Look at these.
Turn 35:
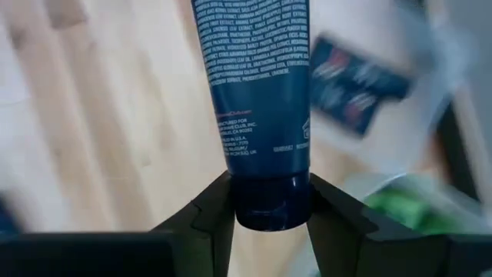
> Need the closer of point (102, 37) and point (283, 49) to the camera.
Point (283, 49) is closer.
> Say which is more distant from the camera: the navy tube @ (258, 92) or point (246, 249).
That's point (246, 249).
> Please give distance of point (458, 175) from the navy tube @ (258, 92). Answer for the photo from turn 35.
Estimated: 30.7 cm.
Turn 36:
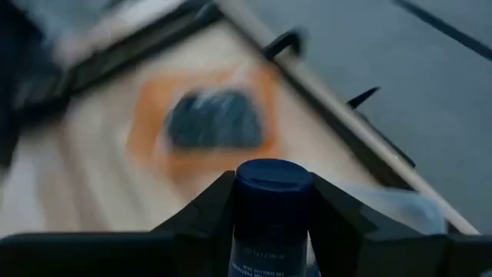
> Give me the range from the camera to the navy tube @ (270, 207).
Roughly 8.2 cm from the viewpoint.
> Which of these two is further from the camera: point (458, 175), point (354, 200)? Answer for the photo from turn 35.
I think point (458, 175).
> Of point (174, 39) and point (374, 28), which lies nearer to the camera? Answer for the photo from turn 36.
Point (174, 39) is closest.
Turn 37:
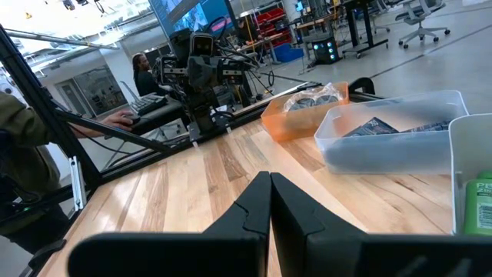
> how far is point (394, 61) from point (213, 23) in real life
approx 362.6 cm
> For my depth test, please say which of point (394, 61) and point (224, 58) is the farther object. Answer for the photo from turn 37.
Point (394, 61) is farther.
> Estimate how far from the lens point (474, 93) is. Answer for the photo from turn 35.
Maybe 26.8 cm.
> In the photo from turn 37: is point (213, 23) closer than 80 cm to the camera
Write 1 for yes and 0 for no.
0
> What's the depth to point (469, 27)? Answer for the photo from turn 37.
Roughly 384.4 cm.
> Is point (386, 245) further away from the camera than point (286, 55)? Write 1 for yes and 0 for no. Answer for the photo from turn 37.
0
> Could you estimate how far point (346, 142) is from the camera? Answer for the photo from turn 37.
That's 35.6 cm.
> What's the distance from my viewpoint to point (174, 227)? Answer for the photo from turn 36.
The depth is 6.0 cm.
